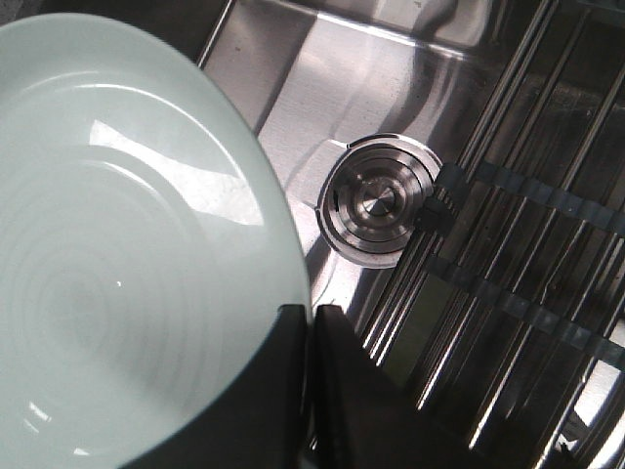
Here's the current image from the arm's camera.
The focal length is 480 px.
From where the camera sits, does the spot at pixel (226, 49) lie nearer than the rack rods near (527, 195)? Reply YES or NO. NO
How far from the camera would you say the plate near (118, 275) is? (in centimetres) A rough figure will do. Roughly 16 cm.
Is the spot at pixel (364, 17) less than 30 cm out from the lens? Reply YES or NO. NO
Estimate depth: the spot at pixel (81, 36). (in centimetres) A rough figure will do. 14 cm.
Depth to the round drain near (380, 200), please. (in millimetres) The round drain near (380, 200) sits about 497 mm away.
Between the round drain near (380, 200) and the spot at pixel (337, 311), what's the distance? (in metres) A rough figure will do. Roughly 0.39 m in a straight line.
